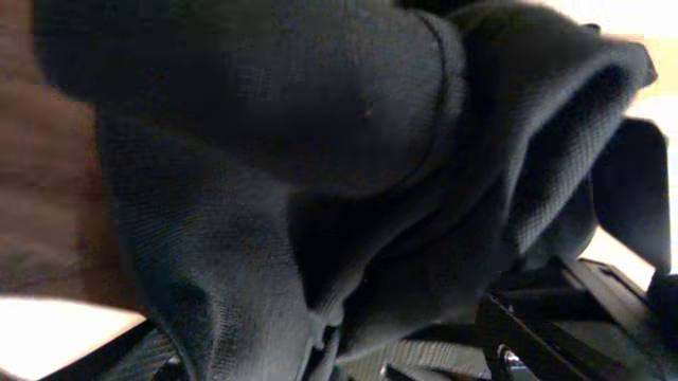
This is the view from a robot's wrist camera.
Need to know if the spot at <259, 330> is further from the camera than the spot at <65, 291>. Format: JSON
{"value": true}
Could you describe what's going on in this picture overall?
A bunched-up piece of dark fabric fills most of the view, seen from very close. Black mechanical parts, probably the gripper's, show along the bottom and right edges. Behind the cloth there is a brown surface on the left and some very bright areas.
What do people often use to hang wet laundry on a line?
Clothespins
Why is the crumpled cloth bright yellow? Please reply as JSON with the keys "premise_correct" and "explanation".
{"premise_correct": false, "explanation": "The crumpled cloth isn't yellow; it is a dark grey or black."}
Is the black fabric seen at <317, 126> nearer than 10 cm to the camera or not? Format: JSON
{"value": true}
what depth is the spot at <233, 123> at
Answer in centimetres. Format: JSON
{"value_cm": 6.7}
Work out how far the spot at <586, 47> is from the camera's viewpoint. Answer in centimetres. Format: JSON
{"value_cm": 7.8}
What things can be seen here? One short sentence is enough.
Dark folded fabric, black gripper parts, a brown surface and some bright patches.
